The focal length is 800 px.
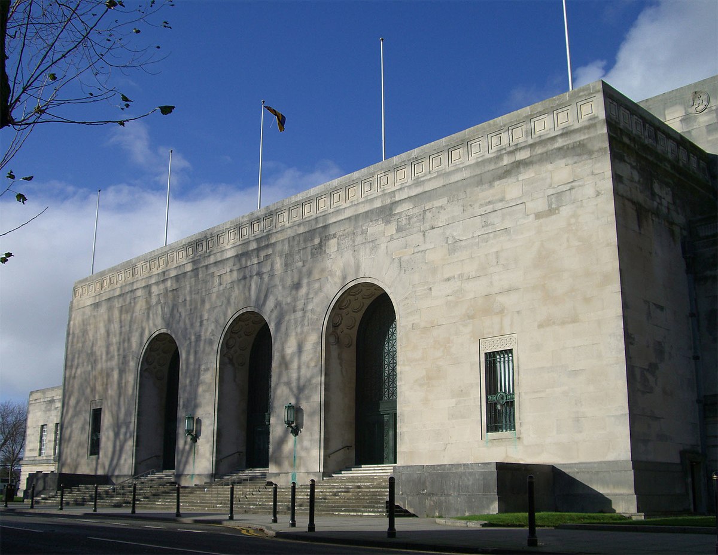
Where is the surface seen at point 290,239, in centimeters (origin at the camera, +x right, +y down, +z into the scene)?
(-254, -140, 2967)

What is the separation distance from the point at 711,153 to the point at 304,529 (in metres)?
17.6

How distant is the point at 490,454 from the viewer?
70.8 ft

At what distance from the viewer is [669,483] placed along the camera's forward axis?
20031 millimetres

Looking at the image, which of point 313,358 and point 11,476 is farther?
point 11,476

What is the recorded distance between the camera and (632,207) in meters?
21.1

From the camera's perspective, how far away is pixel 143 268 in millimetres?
37500

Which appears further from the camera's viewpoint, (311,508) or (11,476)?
(11,476)

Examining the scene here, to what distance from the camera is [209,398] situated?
31.9 m

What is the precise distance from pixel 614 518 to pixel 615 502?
1.77 meters

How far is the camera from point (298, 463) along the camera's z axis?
89.7ft

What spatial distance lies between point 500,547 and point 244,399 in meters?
21.7

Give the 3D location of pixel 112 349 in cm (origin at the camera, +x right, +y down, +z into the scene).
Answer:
(-1181, 344, 3844)

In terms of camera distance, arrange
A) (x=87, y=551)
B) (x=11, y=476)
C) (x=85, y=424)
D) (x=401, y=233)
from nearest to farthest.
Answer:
(x=87, y=551), (x=401, y=233), (x=85, y=424), (x=11, y=476)

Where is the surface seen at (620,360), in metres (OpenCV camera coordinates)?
(6.36, 2.02, 19.47)

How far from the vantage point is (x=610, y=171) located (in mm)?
20578

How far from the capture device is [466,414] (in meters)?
22.5

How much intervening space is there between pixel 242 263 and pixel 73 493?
13.0 m

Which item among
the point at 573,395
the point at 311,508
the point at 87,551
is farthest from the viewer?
the point at 573,395

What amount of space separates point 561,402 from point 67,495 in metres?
23.5

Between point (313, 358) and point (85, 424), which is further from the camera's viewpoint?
point (85, 424)

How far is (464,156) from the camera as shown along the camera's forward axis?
79.9 ft

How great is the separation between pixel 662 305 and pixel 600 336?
2652 millimetres
